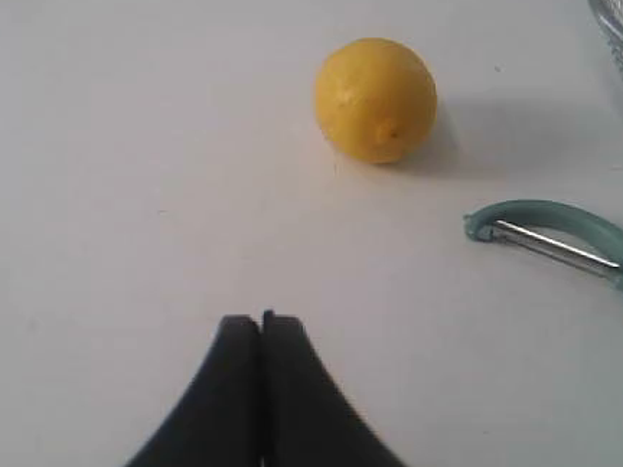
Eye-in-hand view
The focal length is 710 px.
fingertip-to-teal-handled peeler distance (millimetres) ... 200
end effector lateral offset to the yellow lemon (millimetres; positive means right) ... 49
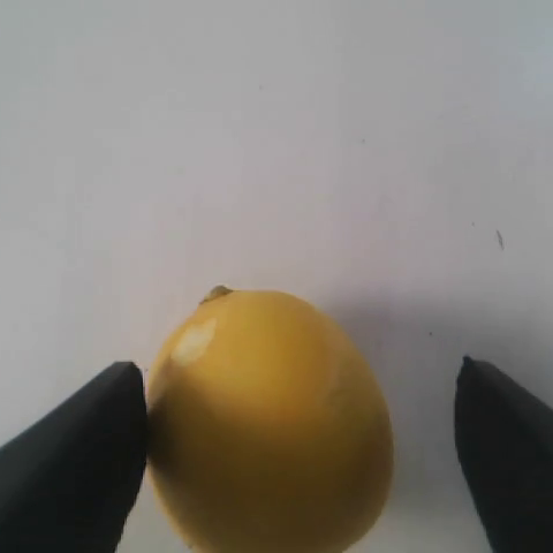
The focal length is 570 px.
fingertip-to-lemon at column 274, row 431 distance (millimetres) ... 12
